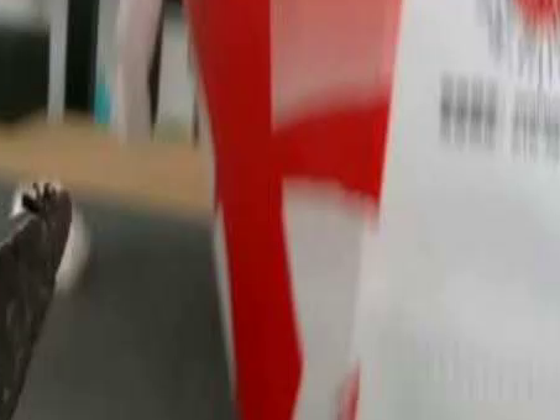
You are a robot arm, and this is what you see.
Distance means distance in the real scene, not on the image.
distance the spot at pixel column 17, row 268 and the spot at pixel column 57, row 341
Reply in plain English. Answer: The distance separating the spot at pixel column 17, row 268 and the spot at pixel column 57, row 341 is roughly 0.298 meters.
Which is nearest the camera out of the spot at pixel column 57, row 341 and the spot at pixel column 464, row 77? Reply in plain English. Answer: Weighing the spot at pixel column 57, row 341 against the spot at pixel column 464, row 77 for camera distance, the nearer is the spot at pixel column 464, row 77.
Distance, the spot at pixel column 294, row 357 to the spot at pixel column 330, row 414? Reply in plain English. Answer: In the real scene, the spot at pixel column 294, row 357 and the spot at pixel column 330, row 414 are separated by 0.021 meters, point to point.
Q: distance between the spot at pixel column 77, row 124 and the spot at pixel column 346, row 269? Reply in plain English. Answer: The direct distance between the spot at pixel column 77, row 124 and the spot at pixel column 346, row 269 works out to 0.715 meters.
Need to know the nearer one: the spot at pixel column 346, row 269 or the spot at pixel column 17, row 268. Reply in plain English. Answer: Between the spot at pixel column 346, row 269 and the spot at pixel column 17, row 268, the one that comes first in depth is the spot at pixel column 17, row 268.
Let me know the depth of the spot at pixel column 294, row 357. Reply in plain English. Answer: The spot at pixel column 294, row 357 appears at a camera distance of 0.221 meters.
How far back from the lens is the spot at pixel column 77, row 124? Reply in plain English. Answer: Seen from the camera, the spot at pixel column 77, row 124 lies at a depth of 0.841 meters.
